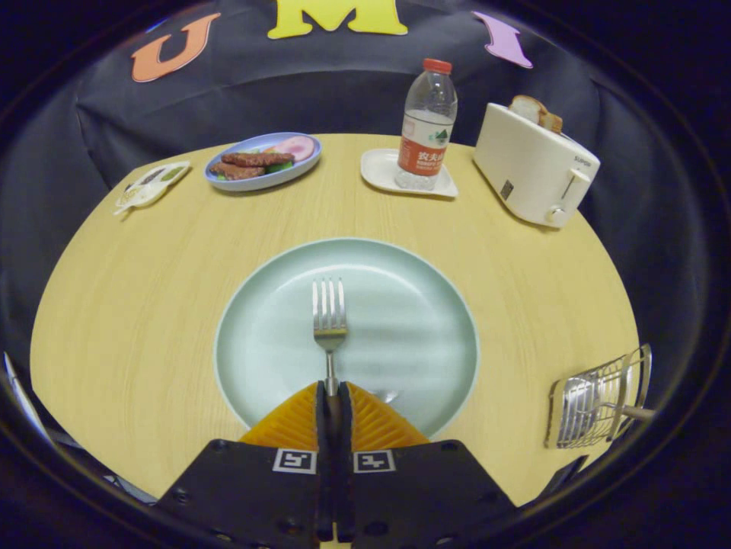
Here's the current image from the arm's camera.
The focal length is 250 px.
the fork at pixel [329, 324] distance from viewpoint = 190 mm.
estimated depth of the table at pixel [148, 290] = 203 mm.
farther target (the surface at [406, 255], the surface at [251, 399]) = The surface at [406, 255].
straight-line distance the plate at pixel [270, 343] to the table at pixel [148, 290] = 183 mm.
